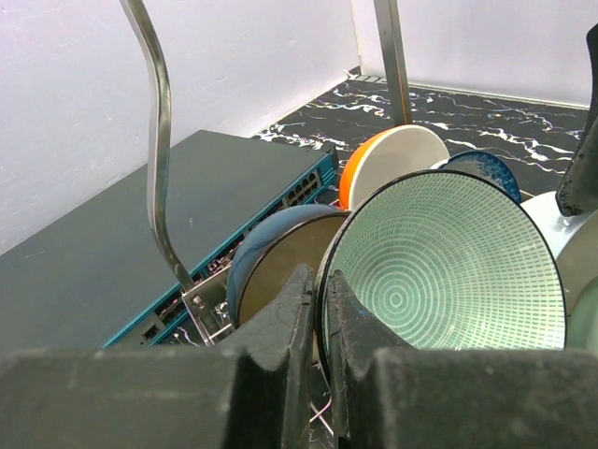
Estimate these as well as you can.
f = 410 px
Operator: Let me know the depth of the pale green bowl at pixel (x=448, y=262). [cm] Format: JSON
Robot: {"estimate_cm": 17.4}
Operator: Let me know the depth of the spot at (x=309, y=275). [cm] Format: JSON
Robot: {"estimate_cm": 13.6}
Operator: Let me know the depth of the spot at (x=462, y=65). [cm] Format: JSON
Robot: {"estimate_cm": 72.0}
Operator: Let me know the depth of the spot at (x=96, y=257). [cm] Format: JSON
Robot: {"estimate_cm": 49.0}
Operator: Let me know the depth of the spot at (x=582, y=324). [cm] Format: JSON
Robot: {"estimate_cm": 21.4}
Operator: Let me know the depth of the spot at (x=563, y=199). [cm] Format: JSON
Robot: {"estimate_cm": 18.8}
